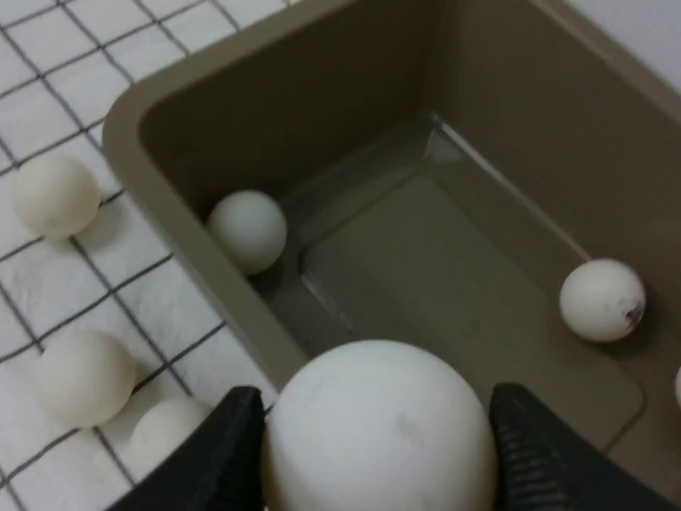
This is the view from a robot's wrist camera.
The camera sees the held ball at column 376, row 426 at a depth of 10 centimetres.
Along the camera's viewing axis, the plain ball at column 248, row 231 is 31 centimetres out.
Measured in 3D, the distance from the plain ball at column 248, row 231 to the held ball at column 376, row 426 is 22 centimetres.
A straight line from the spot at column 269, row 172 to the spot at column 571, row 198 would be 17 centimetres long.
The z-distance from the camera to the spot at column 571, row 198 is 36 centimetres.
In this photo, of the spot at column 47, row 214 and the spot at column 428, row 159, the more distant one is the spot at column 428, row 159.
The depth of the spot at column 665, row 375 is 33 centimetres.
